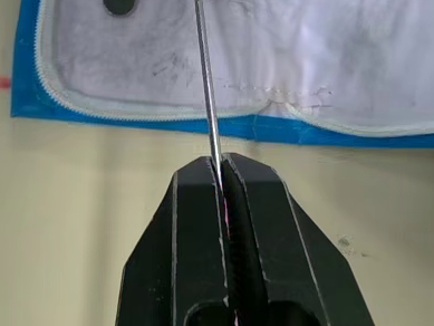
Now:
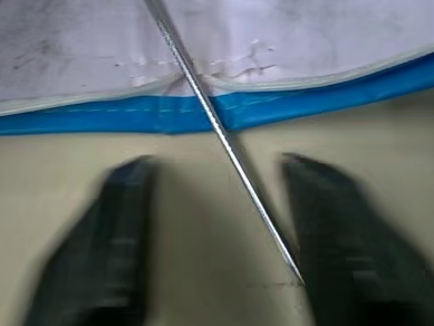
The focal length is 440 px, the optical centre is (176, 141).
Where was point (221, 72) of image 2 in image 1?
[296, 102]
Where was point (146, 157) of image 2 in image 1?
[239, 153]
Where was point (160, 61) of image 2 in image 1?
[256, 88]
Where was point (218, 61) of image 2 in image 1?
[294, 93]
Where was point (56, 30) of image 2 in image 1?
[184, 46]
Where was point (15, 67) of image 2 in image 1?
[155, 74]
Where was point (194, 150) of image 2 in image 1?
[269, 150]
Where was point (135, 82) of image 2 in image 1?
[239, 102]
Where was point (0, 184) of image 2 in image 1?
[140, 159]
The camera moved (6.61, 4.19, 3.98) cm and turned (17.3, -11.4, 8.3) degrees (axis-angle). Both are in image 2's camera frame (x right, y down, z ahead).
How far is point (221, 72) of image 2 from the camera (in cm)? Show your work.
Same point in image 1: (296, 102)
Lens distortion: small
With the camera's turn undone = (296, 102) rotated by (-17.3, 11.4, -8.3) degrees = (402, 213)
Parallax in x = 402 − 221 = 181 px
Pixels from centre = 402 − 176 = 226 px
Depth = (focal length × move right − pixels from centre × move ahead) / parallax = (440 × 6.61 − 226 × 3.98) / 181 = (2908.4 − 899.48) / 181 = 2008.92 / 181 = 11.1 cm
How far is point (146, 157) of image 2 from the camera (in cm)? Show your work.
Same point in image 1: (239, 153)
Lens distortion: small
With the camera's turn undone = (239, 153) rotated by (-17.3, 11.4, -8.3) degrees = (350, 278)
Parallax in x = 350 − 146 = 204 px
Pixels from centre = 350 − 176 = 174 px
Depth = (focal length × move right − pixels from centre × move ahead) / parallax = (440 × 6.61 − 174 × 3.98) / 204 = (2908.4 − 692.52) / 204 = 2215.88 / 204 = 10.9 cm
